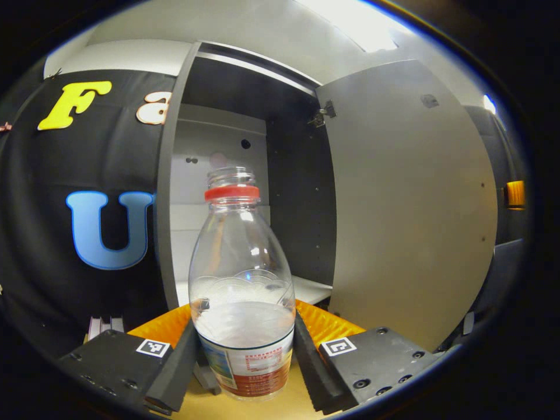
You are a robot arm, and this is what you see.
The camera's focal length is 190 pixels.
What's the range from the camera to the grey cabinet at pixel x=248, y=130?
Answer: It's roughly 61.1 centimetres from the lens.
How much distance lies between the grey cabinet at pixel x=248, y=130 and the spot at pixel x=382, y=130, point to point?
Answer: Roughly 46.2 centimetres.
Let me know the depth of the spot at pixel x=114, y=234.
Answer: The camera is 41.8 centimetres from the spot at pixel x=114, y=234.
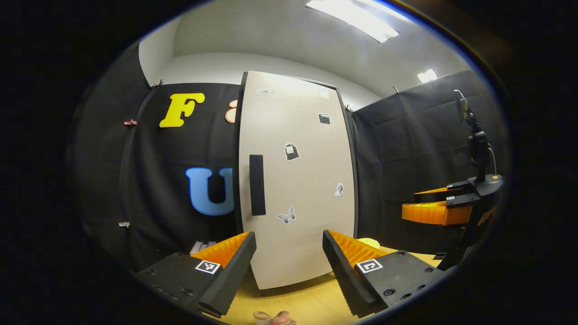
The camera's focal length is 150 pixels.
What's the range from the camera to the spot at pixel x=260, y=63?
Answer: It's roughly 106.5 centimetres from the lens.
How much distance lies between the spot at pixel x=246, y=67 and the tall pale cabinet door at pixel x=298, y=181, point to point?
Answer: Roughly 129.5 centimetres.
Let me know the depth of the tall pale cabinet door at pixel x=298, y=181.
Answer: The camera is 36.6 centimetres from the tall pale cabinet door at pixel x=298, y=181.
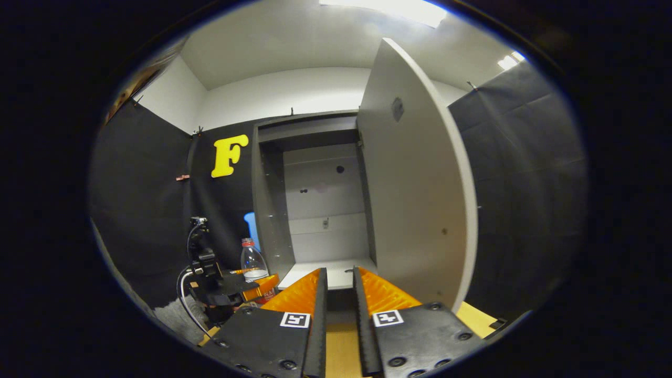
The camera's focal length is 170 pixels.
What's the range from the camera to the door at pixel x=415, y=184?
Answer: It's roughly 20.9 centimetres from the lens.
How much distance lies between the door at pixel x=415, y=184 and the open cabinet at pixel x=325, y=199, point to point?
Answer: Roughly 53.7 centimetres.
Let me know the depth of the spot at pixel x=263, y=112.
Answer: The camera is 100.6 centimetres from the spot at pixel x=263, y=112.
